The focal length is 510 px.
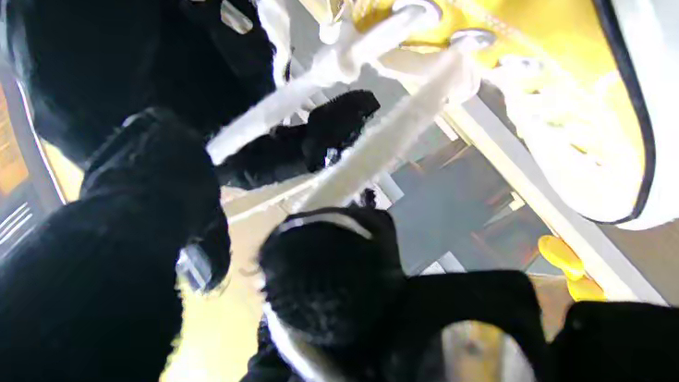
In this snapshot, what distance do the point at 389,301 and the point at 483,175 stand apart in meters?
0.49

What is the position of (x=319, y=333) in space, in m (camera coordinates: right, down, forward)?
(-0.003, 0.020, 0.071)

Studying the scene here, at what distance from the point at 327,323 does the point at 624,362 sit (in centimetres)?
3.8

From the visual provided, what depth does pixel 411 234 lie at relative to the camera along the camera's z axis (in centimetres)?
55.4

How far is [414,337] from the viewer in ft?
0.21

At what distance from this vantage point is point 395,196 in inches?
22.46

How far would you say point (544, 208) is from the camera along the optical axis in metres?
0.49

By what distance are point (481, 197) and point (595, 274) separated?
13.4 cm

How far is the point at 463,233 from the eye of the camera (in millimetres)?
533

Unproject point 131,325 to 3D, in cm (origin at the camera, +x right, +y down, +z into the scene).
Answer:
(-2.6, 1.7, 6.6)

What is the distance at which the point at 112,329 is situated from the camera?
0.07 metres

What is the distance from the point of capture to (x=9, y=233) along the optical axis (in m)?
0.76

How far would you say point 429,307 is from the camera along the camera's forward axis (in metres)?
0.07

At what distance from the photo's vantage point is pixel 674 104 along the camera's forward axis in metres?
0.12

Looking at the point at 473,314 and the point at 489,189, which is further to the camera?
the point at 489,189

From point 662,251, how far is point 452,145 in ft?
0.88

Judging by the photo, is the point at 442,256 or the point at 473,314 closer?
the point at 473,314

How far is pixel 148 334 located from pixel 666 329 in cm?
6.7

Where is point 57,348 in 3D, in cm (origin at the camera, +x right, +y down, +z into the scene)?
(-3.2, 1.8, 6.1)

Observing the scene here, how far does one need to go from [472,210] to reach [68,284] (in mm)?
501
